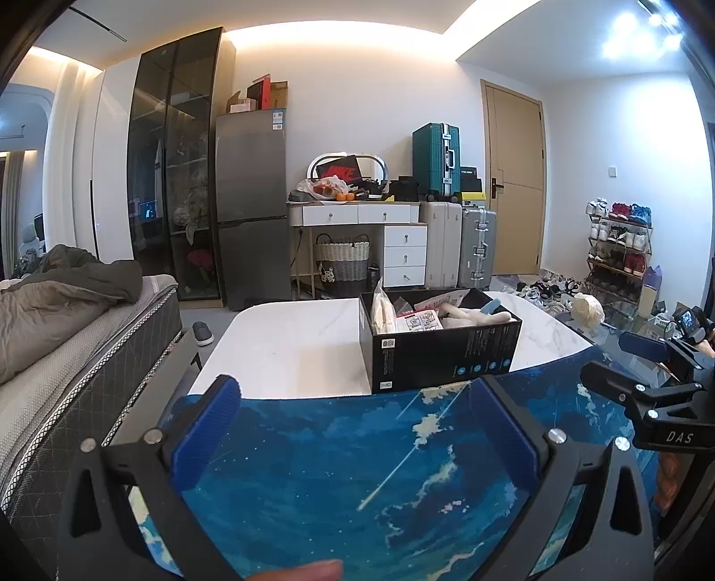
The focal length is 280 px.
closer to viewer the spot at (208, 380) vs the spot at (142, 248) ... The spot at (208, 380)
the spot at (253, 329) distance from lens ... 0.4 m
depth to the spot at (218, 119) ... 1.4 m
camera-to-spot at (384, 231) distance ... 1.9 m
